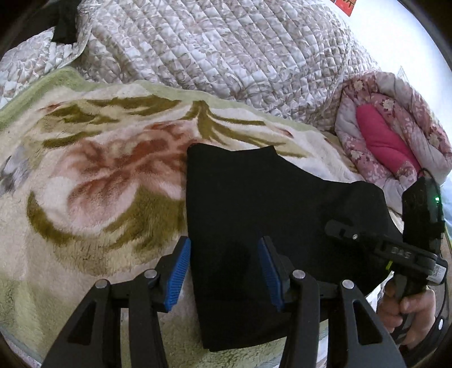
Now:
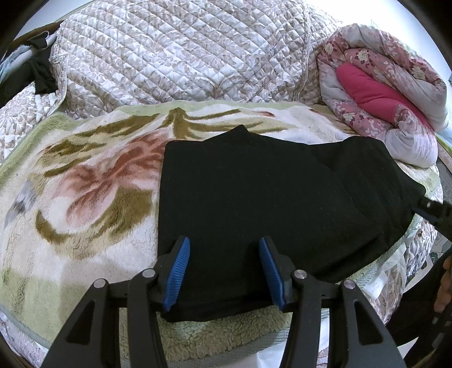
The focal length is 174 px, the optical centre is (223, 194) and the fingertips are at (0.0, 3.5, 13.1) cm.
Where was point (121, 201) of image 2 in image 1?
[147, 208]
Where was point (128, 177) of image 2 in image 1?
[153, 176]
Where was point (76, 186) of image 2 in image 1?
[80, 167]
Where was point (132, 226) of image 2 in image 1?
[162, 243]
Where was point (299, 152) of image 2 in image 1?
[315, 185]
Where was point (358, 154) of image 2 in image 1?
[361, 198]
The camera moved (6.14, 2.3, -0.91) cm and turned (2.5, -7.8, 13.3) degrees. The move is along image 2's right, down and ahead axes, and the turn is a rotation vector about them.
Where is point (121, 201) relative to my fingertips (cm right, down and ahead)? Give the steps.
In image 1: (147, 208)
Lens distortion: too large to triangulate
Depth by eye: about 15.6 cm
Right of the camera: about -10.4 cm
Down from the camera: about 0.7 cm
Offset = (right, down, depth) - fingertips = (-10.4, 0.7, 15.6) - (0.0, 3.5, 13.1) = (-10.4, -2.8, 2.5) cm
If I closed now, would that point be between the fingertips? no
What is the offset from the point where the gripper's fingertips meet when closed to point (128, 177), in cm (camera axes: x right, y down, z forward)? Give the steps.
In image 1: (153, 176)
Lens distortion: too large to triangulate
Depth by eye: about 17.9 cm
Right of the camera: about -11.0 cm
Down from the camera: about -2.0 cm
Offset = (right, down, depth) - fingertips = (-11.0, -2.0, 17.9) - (0.0, 3.5, 13.1) = (-11.0, -5.5, 4.8) cm
If I closed now, would that point be between the fingertips? no
